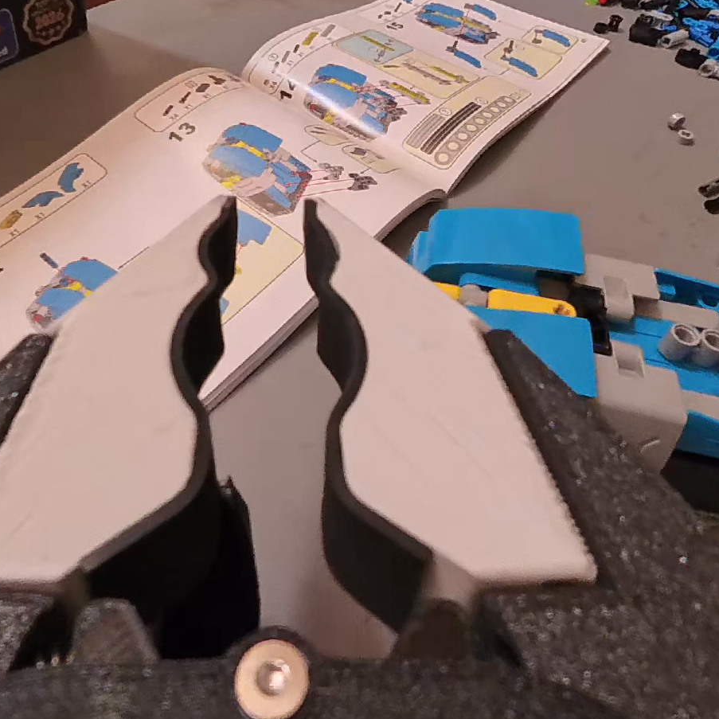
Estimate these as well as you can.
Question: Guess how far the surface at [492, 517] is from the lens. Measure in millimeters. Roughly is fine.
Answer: 74 mm

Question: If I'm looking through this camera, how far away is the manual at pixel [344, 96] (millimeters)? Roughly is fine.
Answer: 295 mm

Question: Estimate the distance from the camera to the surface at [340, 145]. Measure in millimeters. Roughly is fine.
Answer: 265 mm

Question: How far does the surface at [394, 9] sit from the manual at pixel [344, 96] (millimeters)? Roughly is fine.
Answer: 117 mm

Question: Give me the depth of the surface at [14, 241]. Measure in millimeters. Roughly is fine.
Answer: 225 mm

